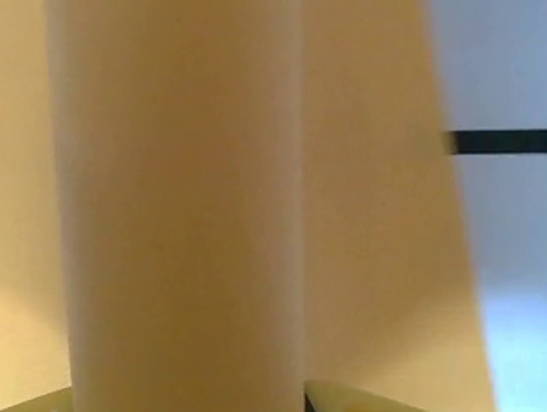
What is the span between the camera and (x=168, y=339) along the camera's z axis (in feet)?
0.209

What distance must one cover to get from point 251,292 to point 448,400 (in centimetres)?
7.5

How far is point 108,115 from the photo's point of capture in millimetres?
60

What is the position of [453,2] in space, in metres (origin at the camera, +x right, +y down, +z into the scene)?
(0.028, -0.032, 0.110)

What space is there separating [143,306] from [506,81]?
0.075 metres

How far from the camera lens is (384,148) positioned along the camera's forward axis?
0.116 metres

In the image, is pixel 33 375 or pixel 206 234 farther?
pixel 33 375

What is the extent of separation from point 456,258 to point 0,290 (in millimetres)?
84

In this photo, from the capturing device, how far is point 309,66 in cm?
11.3

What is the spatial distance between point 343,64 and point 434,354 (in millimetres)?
53

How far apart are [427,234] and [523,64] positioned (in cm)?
3.1

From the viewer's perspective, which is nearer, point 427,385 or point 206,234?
point 206,234

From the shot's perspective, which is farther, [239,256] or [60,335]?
[60,335]

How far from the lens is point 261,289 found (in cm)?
6.5

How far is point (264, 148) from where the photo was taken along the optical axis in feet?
0.207

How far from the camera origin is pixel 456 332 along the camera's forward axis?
12.3 centimetres

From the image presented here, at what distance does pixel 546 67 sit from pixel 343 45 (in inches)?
1.24

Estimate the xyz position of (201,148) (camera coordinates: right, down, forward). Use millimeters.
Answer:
(-7, -5, 61)

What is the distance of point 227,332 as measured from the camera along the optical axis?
6.4cm

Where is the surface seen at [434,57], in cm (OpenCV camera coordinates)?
(2.6, -2.4, 11.2)

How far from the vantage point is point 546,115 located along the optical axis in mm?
113
